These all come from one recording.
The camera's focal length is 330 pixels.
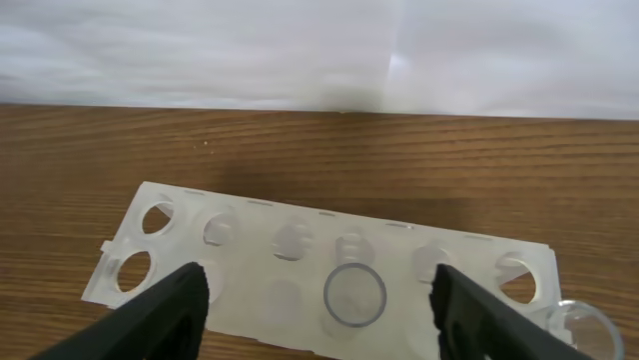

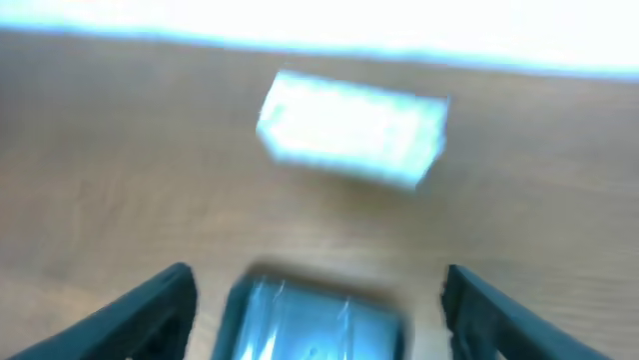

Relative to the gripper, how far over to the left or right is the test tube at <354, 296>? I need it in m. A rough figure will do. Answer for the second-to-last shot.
Right 0.01 m.
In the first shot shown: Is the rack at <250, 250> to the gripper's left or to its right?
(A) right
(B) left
(B)
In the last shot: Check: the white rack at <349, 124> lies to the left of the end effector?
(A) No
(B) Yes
(A)
